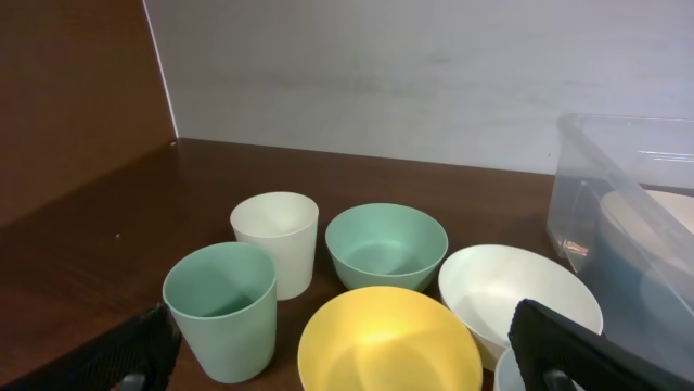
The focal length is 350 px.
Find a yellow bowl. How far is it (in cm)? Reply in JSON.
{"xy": [386, 342], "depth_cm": 28.7}
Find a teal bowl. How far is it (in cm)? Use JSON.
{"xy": [386, 239], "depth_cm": 41.0}
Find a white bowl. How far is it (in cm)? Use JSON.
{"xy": [492, 275], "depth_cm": 34.1}
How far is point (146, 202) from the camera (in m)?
0.504
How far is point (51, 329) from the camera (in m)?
0.308
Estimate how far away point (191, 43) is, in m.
0.636
